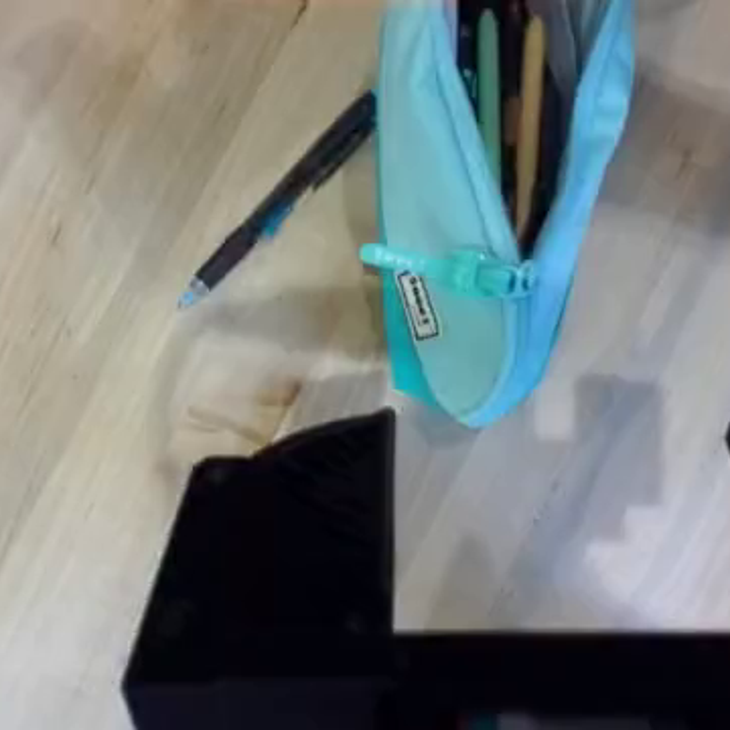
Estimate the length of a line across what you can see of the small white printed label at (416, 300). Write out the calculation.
Real span ~ 3.1 cm
Endpoints: (408, 272), (428, 338)
Span in the image = sqrt((428 - 408)**2 + (338 - 272)**2) = 69 px
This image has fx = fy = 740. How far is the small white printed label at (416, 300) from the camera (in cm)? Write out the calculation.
Depth = focal length * real span / span in the image = 740 * 3.1 / 69 = 33.2 cm
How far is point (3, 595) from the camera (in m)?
0.375
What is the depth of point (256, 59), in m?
0.378
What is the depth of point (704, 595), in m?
0.382
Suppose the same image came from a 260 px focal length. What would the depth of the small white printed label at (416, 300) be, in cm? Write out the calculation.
Depth = focal length * real span / span in the image = 260 * 3.1 / 69 = 11.7 cm
